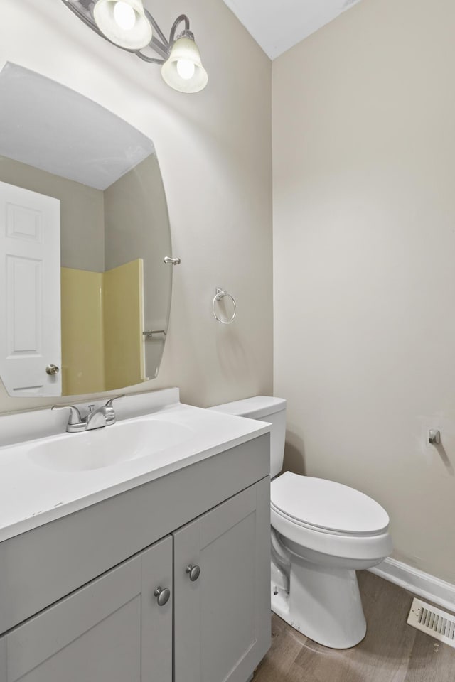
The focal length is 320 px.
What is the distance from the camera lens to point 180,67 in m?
1.18

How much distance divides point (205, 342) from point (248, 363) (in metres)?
0.34

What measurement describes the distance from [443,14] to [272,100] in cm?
84

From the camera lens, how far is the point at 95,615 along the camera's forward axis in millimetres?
579

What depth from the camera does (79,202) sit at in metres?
1.00

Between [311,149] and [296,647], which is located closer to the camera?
[296,647]

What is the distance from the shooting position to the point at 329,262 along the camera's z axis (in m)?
1.66

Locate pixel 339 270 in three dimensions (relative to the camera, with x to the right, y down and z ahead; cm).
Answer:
(57, -36, 163)

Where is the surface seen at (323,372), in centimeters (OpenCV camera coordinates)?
(50, 17, 168)

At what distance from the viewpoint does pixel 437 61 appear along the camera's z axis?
1.34 metres

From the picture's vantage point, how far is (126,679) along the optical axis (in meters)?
0.63

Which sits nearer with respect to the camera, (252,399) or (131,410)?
(131,410)

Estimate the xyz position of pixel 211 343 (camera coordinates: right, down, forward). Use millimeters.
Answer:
(-73, 11, 1468)

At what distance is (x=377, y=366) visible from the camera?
150 cm

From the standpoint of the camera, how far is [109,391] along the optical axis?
1.07 meters

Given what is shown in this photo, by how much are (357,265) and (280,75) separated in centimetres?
125

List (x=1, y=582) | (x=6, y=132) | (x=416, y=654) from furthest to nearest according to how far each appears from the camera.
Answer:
(x=416, y=654) → (x=6, y=132) → (x=1, y=582)

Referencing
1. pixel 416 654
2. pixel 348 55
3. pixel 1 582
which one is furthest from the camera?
pixel 348 55

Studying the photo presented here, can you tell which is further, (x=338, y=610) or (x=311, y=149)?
(x=311, y=149)

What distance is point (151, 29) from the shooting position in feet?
3.58

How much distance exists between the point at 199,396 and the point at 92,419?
1.74ft

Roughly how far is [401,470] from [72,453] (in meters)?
1.35

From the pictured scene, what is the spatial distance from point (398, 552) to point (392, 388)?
2.41 ft
